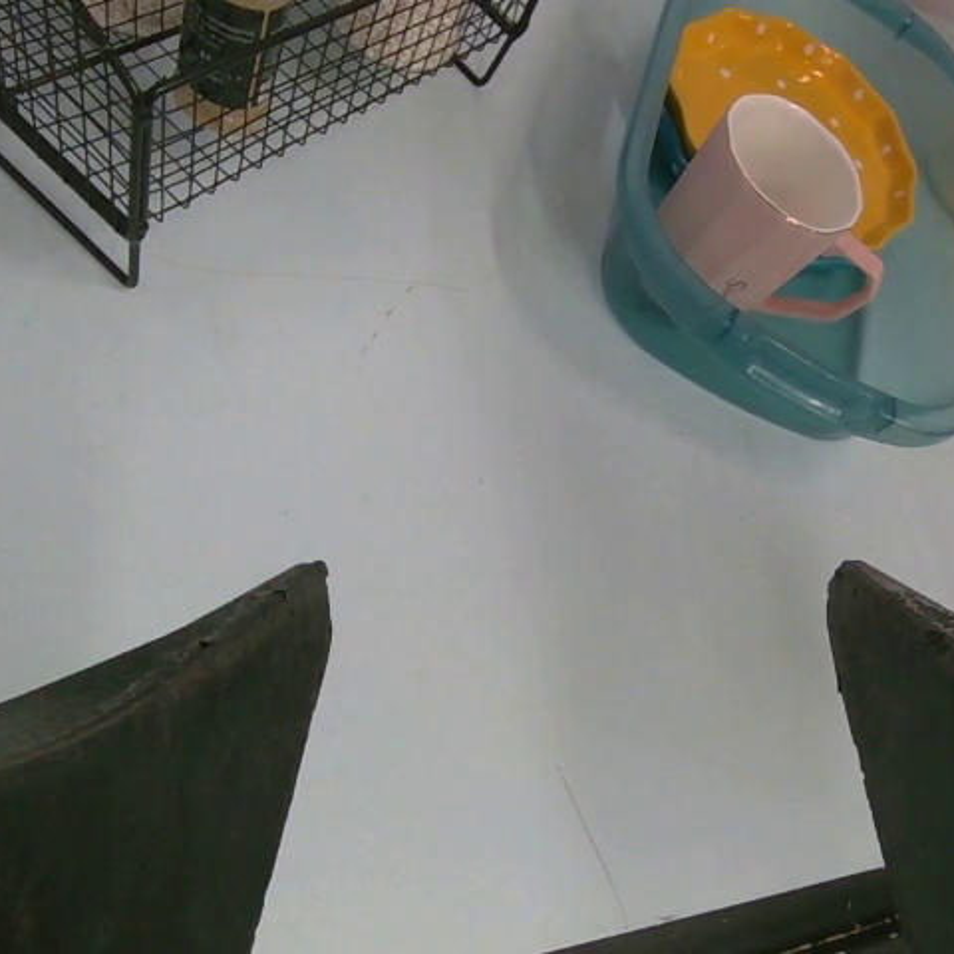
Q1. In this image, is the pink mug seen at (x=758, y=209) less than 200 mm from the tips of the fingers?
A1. nope

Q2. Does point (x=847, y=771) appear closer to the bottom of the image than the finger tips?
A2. yep

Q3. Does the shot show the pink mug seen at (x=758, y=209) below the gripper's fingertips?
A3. nope

